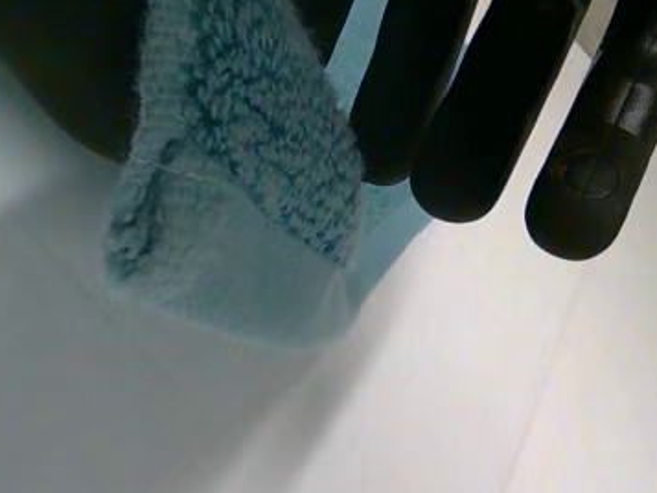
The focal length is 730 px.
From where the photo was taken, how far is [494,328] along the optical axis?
1.014ft

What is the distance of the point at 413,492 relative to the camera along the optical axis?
0.767 feet

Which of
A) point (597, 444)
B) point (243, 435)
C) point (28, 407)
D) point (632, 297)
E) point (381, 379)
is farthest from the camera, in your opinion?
point (632, 297)

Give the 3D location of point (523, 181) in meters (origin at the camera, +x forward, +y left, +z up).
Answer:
(0.393, -0.107, 0.036)

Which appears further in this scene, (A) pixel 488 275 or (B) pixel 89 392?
(A) pixel 488 275

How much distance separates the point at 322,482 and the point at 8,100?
13.9 centimetres

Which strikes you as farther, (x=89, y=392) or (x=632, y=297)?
(x=632, y=297)

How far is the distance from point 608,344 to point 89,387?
0.923 ft

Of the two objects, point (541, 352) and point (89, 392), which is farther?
point (541, 352)

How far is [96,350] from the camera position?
0.184 m

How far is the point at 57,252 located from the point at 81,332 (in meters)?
0.022

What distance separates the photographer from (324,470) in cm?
21.5

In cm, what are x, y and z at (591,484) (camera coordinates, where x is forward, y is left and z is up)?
(30.5, -11.2, -10.2)

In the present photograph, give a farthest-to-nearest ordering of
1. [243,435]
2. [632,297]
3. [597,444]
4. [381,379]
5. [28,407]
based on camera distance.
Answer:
[632,297] → [597,444] → [381,379] → [243,435] → [28,407]

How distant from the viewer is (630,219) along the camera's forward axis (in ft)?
1.560

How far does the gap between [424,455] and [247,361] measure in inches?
2.90

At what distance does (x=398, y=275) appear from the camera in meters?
0.281

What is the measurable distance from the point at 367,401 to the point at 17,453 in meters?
0.112

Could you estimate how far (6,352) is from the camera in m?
0.170

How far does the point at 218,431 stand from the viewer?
0.646ft

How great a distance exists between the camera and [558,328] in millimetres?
346

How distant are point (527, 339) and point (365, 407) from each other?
115 millimetres

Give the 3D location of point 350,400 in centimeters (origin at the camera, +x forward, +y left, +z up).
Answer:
(23.4, -0.7, -4.9)
